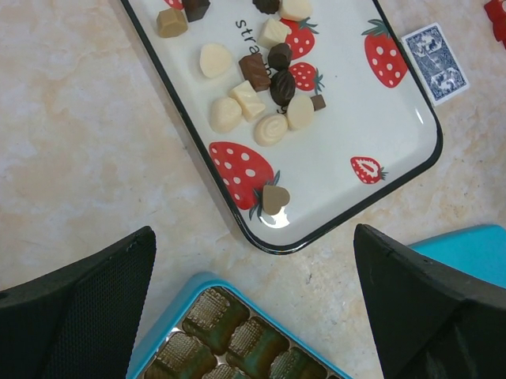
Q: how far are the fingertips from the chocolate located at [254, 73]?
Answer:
~22.8 cm.
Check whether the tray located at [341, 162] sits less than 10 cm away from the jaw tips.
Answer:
No.
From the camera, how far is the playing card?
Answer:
~39.8 cm.
